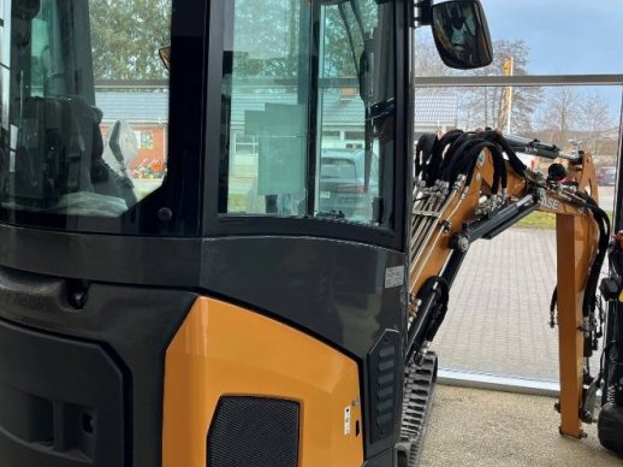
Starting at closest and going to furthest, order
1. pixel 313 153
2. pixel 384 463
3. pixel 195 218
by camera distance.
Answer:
pixel 195 218, pixel 313 153, pixel 384 463

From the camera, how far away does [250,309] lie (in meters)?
1.52

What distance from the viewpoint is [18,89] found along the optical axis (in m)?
1.59

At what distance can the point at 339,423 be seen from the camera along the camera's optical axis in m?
1.82

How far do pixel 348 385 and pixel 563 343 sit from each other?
9.29ft

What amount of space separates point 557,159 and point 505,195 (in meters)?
1.03

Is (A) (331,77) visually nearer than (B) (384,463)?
Yes

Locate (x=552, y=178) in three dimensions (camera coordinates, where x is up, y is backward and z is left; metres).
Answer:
(0.28, -3.74, -1.25)

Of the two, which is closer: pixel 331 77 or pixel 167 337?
pixel 167 337

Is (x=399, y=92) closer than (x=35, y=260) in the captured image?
No

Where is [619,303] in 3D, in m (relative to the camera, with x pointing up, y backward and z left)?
(-0.42, -4.29, -1.82)

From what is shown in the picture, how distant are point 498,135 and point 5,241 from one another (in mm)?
2272

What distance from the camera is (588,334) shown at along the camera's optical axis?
14.0ft

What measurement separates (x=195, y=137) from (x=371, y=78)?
2.08 ft

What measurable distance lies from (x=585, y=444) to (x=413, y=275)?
2.25m

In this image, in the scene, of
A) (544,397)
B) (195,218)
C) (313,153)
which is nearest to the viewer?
(195,218)

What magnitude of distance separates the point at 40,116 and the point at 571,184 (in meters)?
3.17

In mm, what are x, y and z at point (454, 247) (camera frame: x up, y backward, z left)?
(-57, -2953, -587)

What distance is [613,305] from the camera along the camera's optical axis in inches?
168

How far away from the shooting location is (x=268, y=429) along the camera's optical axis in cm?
161

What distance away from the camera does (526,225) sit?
5.37 meters

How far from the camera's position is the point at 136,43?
4.96 feet

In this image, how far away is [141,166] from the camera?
145cm
